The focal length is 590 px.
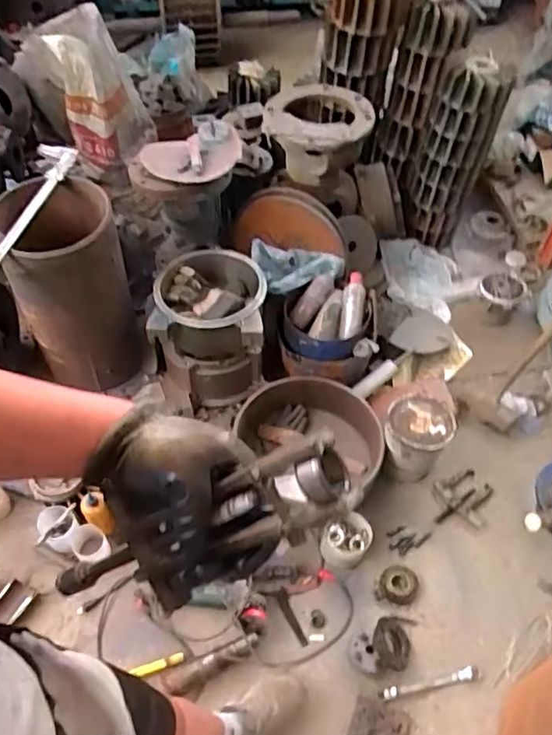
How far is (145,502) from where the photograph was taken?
0.458 meters

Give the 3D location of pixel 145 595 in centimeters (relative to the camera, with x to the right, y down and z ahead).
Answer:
(-35.5, 61.5, 148.6)

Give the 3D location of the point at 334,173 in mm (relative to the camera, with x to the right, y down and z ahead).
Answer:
(170, -595, 1958)

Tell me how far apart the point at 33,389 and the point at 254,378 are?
4.569ft

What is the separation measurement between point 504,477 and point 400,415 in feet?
1.224

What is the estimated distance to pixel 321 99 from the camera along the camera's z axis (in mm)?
2064

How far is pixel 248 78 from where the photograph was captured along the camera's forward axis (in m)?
2.405

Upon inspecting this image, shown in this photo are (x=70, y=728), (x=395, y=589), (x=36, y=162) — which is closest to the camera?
(x=70, y=728)

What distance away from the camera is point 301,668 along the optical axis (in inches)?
56.03

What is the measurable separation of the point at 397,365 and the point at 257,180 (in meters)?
0.788

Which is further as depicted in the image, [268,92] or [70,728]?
[268,92]

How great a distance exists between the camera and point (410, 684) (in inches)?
55.04

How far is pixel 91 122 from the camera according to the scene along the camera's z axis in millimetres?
1986

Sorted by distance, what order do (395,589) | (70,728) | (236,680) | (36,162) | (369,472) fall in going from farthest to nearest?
(36,162) > (369,472) > (395,589) > (236,680) > (70,728)

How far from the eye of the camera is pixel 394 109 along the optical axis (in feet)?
7.203

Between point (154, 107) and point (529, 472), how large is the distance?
1.880 metres

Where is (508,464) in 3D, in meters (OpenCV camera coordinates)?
(0.684, 0.303, 1.794)

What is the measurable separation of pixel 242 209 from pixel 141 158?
17.05 inches

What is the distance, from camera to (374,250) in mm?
2087

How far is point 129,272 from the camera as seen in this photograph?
1945 millimetres

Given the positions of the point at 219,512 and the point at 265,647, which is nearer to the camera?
the point at 219,512

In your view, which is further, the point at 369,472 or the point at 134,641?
the point at 369,472

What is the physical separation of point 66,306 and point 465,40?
1446 mm
